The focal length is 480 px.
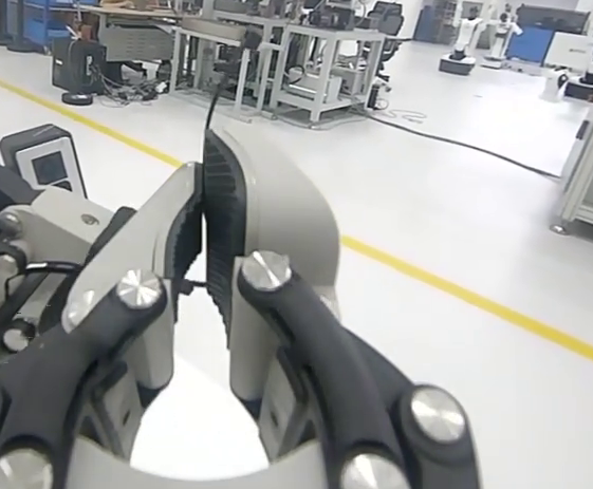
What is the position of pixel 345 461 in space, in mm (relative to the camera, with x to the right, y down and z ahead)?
(5, 27, 70)

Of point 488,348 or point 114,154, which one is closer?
point 488,348

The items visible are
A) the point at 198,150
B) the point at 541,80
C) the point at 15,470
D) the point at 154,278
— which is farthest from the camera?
the point at 541,80

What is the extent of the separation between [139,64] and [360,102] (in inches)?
83.63

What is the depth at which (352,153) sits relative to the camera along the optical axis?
11.676 ft

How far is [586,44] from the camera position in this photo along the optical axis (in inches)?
248.69

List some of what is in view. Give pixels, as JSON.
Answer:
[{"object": "thin black plastic zip tie", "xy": [210, 102]}]

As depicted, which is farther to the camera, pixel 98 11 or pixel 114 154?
pixel 98 11

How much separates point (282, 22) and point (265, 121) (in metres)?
0.83

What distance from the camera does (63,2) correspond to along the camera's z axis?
4.04 meters

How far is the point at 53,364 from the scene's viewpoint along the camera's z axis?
0.07m

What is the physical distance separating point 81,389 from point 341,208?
2679 mm

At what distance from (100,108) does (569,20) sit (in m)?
5.99

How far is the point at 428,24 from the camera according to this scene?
21.584 feet

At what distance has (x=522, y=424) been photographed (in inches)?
66.97

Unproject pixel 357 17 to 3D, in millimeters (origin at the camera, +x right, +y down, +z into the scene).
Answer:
(532, -2057, 4098)

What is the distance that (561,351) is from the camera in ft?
6.80

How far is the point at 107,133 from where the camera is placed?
9.704 ft
